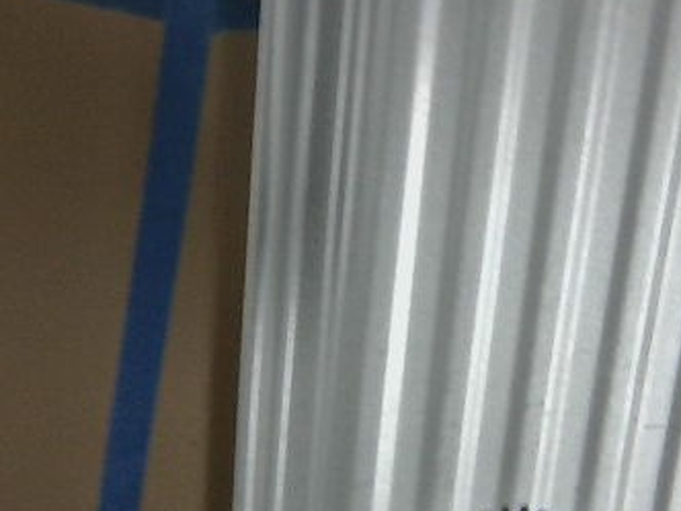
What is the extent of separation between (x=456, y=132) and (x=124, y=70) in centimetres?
7.8

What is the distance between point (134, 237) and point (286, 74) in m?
0.054

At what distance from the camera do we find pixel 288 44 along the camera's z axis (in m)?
0.217

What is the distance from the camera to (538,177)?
8.85 inches

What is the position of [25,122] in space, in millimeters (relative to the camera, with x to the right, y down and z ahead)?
(-72, -31, 229)

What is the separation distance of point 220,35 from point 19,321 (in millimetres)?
86

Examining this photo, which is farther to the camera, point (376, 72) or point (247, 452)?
point (247, 452)

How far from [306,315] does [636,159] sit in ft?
0.290

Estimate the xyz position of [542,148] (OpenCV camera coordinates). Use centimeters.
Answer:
(4.8, -2.5, 22.2)

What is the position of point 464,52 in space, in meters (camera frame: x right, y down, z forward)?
(0.028, -0.046, 0.214)

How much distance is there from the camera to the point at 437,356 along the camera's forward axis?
236 millimetres

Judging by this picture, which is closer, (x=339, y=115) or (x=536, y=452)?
(x=339, y=115)

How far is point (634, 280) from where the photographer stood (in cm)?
23.2

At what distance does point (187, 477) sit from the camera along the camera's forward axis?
0.252 m

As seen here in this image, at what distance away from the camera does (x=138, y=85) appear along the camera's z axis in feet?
0.741

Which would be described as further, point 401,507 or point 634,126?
point 401,507

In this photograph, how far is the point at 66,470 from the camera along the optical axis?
252 mm

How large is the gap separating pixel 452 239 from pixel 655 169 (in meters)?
0.052

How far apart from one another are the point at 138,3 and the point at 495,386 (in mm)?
125

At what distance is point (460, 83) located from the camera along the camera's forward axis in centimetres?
21.7

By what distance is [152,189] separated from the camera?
0.232 metres
